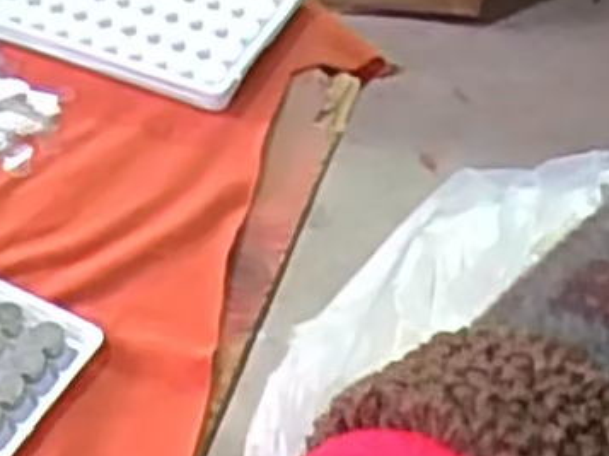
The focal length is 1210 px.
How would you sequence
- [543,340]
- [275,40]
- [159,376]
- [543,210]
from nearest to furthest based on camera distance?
1. [543,340]
2. [159,376]
3. [275,40]
4. [543,210]

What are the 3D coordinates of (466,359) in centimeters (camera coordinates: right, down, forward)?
(3.7, 3.0, 29.1)

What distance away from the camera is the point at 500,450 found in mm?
262

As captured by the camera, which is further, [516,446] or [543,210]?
[543,210]

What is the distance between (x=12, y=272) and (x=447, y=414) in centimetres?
19.1

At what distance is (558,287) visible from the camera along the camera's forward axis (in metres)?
0.322

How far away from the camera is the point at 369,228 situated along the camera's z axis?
1135mm

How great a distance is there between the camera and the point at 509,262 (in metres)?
0.835

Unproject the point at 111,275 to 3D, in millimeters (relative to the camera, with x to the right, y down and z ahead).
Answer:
(-66, 17, 413)

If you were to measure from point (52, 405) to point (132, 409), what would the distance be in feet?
0.083

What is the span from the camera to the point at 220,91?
1.539 feet

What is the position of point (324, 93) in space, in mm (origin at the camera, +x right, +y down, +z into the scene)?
(8, -55, 498)

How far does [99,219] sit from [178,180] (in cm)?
3.4

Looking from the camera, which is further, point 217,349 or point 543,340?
point 217,349

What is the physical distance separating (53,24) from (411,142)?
2.519 ft

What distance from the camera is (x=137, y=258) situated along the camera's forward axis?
42.0 cm

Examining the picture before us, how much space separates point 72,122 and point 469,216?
420mm

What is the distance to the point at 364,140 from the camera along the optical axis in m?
1.200

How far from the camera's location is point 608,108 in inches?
52.13

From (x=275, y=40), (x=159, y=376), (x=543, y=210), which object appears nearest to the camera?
(x=159, y=376)

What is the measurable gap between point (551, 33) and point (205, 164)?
971 mm

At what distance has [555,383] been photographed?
28.1 centimetres
